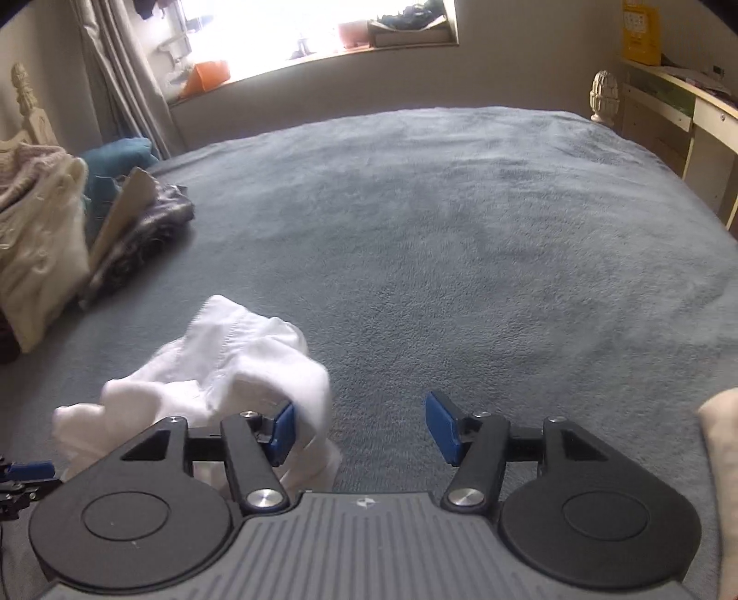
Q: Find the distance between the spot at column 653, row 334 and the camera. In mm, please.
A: It's about 225 millimeters away.
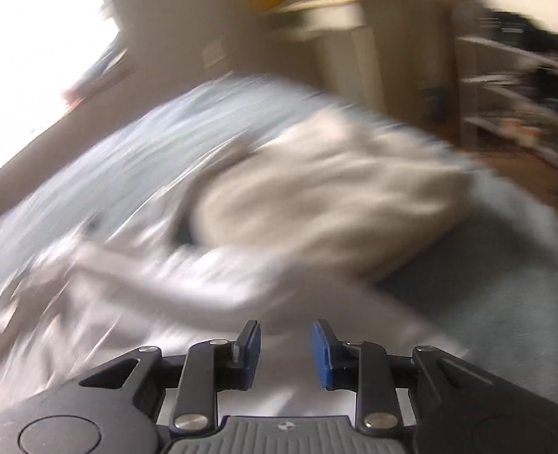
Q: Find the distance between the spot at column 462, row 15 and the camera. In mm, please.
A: It's about 852 millimeters away.
